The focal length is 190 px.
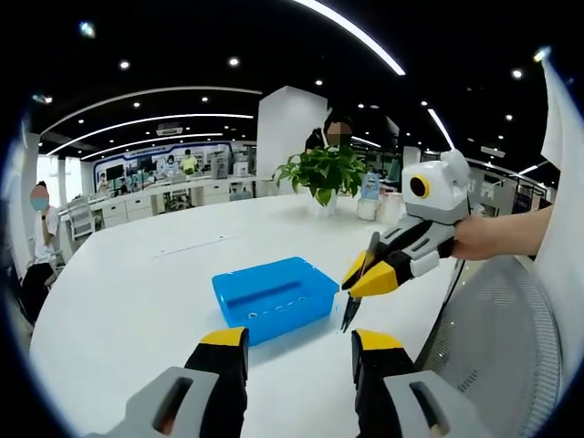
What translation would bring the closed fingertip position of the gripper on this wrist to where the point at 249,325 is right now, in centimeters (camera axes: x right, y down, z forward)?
(-6.6, 4.5, 8.7)

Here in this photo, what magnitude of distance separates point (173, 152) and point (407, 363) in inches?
223.01

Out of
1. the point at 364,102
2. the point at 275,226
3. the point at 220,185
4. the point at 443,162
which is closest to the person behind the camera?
the point at 443,162

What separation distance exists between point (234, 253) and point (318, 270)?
0.26m

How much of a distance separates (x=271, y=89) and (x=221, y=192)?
2.28 meters

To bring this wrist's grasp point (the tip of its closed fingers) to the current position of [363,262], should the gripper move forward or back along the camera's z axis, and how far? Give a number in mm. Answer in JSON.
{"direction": "forward", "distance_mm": 81}

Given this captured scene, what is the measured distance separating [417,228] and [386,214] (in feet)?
1.89

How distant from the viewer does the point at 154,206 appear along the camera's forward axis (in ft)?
7.03

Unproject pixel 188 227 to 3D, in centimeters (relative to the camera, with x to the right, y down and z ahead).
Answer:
(-44.4, -3.4, 65.0)

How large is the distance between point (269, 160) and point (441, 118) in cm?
359.5

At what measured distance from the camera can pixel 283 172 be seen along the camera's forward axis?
79.0 centimetres

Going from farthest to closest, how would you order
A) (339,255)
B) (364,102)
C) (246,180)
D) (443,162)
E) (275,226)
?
(364,102)
(246,180)
(275,226)
(339,255)
(443,162)

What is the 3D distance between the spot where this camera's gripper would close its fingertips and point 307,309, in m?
0.14

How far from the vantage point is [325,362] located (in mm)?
203

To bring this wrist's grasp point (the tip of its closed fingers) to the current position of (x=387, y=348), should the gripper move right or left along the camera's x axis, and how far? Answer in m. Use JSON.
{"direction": "right", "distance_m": 0.037}

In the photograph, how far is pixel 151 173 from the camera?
11.862ft

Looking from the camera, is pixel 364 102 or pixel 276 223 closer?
pixel 276 223

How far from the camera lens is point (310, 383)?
174 mm

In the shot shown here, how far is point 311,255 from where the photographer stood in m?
0.49

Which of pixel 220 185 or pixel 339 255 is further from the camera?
pixel 220 185

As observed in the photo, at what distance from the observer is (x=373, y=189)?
0.76m

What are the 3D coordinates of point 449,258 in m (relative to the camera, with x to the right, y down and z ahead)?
(0.456, 0.069, 0.474)

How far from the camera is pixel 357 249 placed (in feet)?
1.73

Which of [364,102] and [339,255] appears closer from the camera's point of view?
[339,255]

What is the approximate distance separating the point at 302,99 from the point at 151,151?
4.11m

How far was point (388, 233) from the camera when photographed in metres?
0.22

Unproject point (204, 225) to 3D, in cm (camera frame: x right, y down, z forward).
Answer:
(-38.0, -4.1, 67.5)
